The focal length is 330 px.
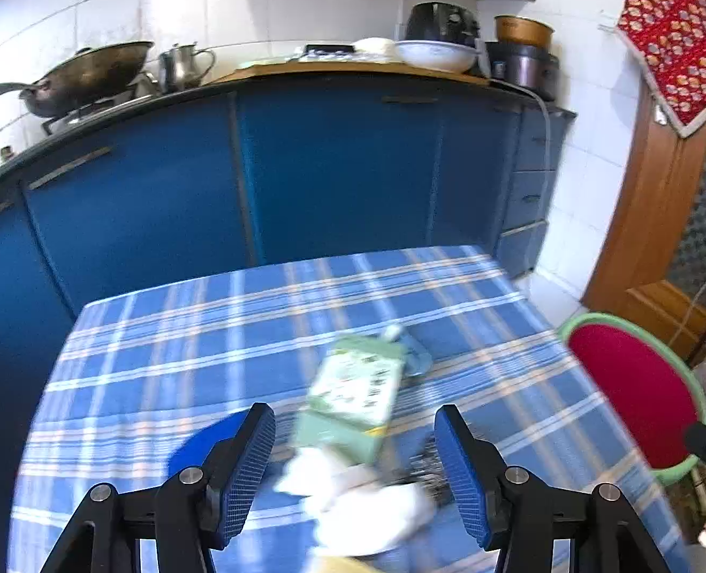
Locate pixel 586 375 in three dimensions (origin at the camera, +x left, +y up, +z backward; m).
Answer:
(-0.219, -0.077, -0.245)

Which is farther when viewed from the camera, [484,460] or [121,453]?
[121,453]

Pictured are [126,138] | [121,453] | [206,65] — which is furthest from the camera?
[206,65]

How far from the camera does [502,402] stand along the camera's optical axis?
0.231 metres

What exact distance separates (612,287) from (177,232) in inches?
55.55

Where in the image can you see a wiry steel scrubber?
(427,472)

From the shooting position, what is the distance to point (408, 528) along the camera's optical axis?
0.446 ft

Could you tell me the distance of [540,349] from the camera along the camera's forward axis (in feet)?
0.907

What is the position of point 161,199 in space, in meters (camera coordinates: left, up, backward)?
(0.315, 0.152, -0.469)

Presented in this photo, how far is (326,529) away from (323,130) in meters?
0.603

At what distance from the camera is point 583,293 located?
3.906 ft

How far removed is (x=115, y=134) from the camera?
1.210ft

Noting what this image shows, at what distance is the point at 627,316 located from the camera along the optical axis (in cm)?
96.4

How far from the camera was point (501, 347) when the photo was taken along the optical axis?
0.280m

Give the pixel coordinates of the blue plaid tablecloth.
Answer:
(177, 344)

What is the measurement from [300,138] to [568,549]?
0.652 metres

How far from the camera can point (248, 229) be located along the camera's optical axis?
0.592m

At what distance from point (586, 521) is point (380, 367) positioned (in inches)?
7.40

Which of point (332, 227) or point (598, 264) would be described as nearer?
point (332, 227)
